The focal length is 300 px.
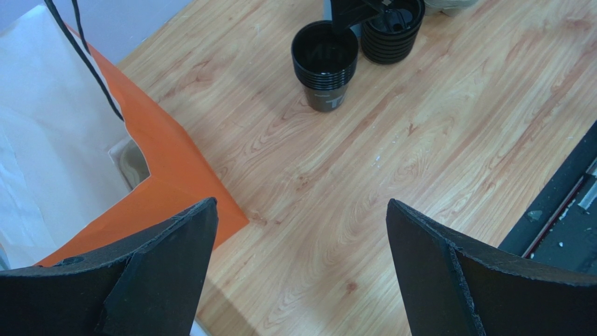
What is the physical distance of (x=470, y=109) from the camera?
494mm

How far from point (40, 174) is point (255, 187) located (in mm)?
266

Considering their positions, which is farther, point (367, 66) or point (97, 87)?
point (367, 66)

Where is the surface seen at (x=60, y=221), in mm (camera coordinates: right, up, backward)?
(-225, -46, -278)

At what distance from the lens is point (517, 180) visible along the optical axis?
45.4cm

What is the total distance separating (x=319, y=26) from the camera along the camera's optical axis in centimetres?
41.5

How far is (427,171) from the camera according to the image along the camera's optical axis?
1.540 feet

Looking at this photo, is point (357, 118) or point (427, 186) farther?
point (357, 118)

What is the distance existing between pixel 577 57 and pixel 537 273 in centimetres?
64.3

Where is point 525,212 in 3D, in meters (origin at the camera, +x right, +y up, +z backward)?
(0.328, -0.061, -0.442)

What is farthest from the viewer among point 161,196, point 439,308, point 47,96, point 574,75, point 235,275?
point 574,75

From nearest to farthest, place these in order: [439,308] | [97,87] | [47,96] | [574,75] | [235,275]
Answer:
1. [439,308]
2. [47,96]
3. [97,87]
4. [235,275]
5. [574,75]

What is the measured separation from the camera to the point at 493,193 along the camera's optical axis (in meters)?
0.452

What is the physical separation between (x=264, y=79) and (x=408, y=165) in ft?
0.952

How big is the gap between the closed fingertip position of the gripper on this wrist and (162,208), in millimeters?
152

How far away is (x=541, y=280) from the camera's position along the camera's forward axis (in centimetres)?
5.4

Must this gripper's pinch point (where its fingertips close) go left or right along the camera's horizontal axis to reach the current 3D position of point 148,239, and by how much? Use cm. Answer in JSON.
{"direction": "left", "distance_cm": 4.7}

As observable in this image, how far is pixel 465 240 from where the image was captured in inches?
3.69

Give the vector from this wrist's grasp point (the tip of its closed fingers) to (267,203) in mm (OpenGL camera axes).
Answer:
(-55, -32, -326)

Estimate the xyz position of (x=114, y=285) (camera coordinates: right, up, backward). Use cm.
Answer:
(-4.3, -2.6, -6.9)

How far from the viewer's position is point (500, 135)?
1.566 ft

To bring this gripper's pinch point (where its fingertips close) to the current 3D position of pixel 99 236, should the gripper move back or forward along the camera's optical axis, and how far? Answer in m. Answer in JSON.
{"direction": "forward", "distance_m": 0.065}

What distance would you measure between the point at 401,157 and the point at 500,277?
0.433 meters

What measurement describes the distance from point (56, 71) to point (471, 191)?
1.822ft

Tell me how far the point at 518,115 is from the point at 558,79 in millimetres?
100

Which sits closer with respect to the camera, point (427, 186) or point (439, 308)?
point (439, 308)

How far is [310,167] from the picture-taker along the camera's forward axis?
1.599 ft
